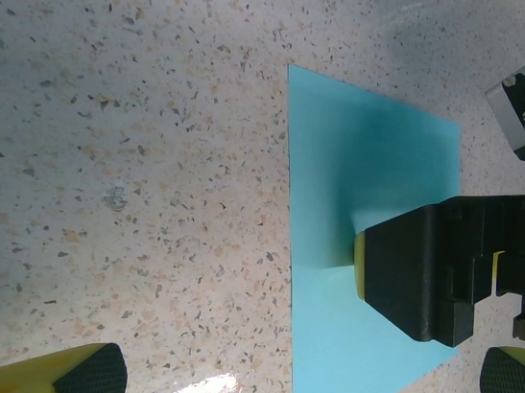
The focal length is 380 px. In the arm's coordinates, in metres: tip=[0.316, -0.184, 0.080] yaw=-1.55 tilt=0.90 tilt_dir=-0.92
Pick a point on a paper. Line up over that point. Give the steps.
Paper: pixel (371, 159)
Spot straight below the gripper: (171, 317)
Error right in the image ~ 0.129 m
Error up in the image ~ 0.077 m
Image right, in the arm's axes = (cos(yaw), sin(yaw)) = (cos(-1.55), sin(-1.55)) = (0.021, -1.000)
Image up, in the arm's axes = (-sin(yaw), cos(yaw)) = (1.000, 0.021)
Move = error right * image right + error up * image up = 0.129 * (0.021, -1.000) + 0.077 * (1.000, 0.021) = (0.080, -0.127) m
Target = tip + move = (0.316, -0.184) + (0.080, -0.127) = (0.396, -0.311) m
Distance to move = sqrt(0.080**2 + (-0.127)**2) = 0.150 m
Lined up already (within 0.02 m)? 0.150 >= 0.02, so no
